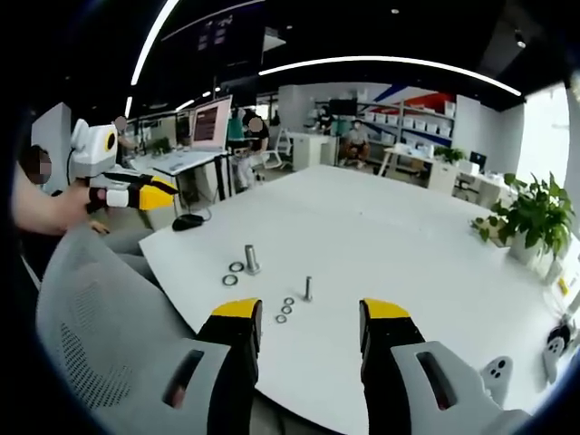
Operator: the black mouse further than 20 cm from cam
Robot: Yes
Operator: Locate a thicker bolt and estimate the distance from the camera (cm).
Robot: (251, 258), 36.8 cm
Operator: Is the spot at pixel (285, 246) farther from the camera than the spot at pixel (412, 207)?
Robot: No
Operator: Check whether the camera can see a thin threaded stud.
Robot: Yes
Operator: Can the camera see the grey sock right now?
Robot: No
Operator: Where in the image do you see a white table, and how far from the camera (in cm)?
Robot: (381, 236), 52.9 cm
